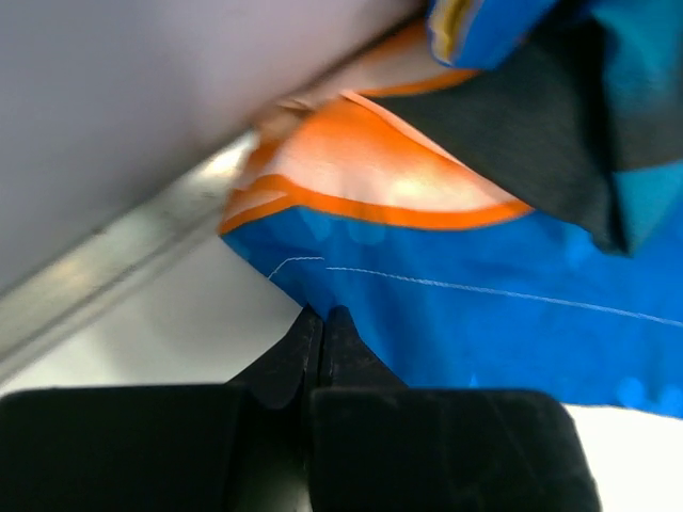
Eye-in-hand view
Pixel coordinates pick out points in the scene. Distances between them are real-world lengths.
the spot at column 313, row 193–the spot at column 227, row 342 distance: 5.9cm
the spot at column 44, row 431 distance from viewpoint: 3.2cm
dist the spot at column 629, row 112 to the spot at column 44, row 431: 15.3cm
